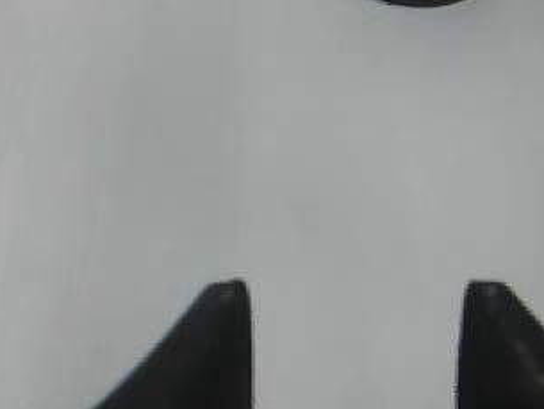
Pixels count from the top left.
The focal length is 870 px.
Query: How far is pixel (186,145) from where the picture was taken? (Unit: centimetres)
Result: 36.8
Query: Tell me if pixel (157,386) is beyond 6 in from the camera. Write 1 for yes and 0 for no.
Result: 0
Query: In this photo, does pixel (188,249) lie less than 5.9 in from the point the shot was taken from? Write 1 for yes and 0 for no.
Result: 0
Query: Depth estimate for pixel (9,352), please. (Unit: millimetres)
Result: 316
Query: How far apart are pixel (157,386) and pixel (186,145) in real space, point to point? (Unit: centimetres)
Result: 28.1
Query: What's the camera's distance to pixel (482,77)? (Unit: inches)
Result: 15.2
